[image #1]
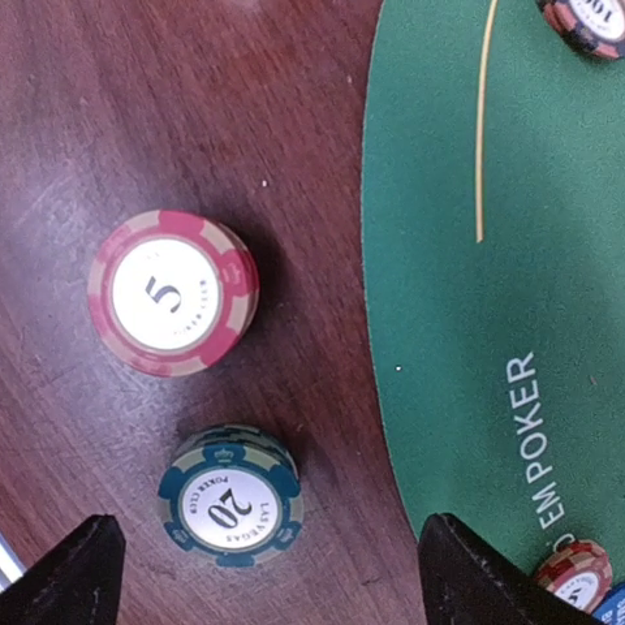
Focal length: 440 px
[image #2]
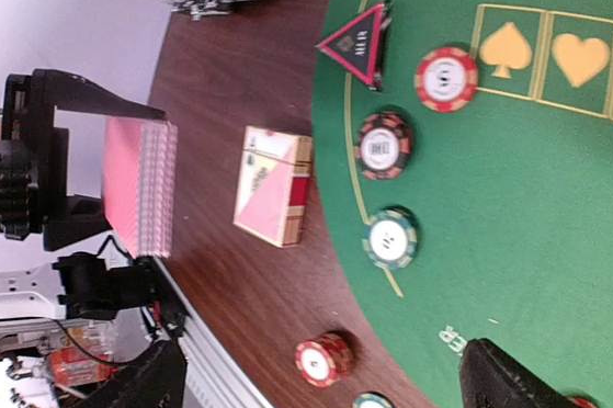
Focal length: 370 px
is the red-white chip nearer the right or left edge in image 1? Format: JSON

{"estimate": "left"}

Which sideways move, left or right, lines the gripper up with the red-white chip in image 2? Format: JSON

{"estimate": "right"}

